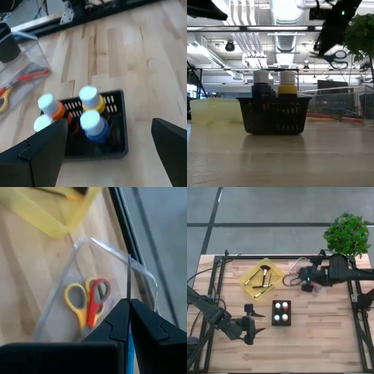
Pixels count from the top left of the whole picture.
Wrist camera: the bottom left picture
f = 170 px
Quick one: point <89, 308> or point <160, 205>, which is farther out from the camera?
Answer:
point <160, 205>
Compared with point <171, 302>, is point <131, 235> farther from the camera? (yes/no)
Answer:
no
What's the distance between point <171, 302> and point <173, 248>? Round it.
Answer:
about 0.7 meters
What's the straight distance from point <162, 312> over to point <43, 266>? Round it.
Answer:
about 1.7 meters
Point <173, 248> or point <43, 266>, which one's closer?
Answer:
point <43, 266>
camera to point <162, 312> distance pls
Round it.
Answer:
about 1.7 meters
